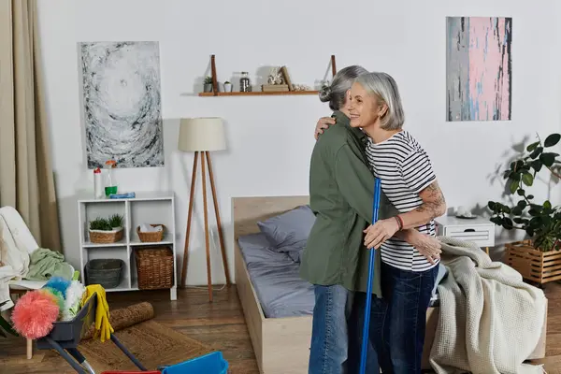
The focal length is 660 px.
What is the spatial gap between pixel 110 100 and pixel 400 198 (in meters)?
3.02

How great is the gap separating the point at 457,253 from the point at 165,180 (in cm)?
220

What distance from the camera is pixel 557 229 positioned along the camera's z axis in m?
4.71

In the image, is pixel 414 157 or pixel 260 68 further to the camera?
pixel 260 68

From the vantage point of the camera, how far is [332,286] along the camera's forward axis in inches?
85.7

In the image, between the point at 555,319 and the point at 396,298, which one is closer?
the point at 396,298

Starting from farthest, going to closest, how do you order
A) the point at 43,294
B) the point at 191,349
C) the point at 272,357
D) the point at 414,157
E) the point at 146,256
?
the point at 146,256
the point at 191,349
the point at 272,357
the point at 43,294
the point at 414,157

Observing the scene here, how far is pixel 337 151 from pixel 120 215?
9.67 ft

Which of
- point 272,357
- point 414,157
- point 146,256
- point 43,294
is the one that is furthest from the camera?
point 146,256

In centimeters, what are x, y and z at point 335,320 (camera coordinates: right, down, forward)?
(18, 44, 219)

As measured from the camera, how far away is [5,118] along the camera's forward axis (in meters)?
3.95

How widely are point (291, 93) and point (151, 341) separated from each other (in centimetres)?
200

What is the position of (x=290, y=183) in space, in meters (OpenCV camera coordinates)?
(0.07, -0.02, 4.91)

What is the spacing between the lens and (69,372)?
3299mm

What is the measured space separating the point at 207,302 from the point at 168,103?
1421 mm

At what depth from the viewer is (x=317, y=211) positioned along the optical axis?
2.24 metres

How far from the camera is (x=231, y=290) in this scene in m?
4.76

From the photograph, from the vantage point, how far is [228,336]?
379cm

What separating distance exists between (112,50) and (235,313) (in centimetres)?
199

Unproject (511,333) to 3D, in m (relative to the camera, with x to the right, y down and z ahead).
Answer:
(1.10, 0.69, 3.14)

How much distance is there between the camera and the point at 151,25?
4.62m

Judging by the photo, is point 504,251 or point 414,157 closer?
point 414,157

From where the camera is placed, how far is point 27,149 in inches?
169
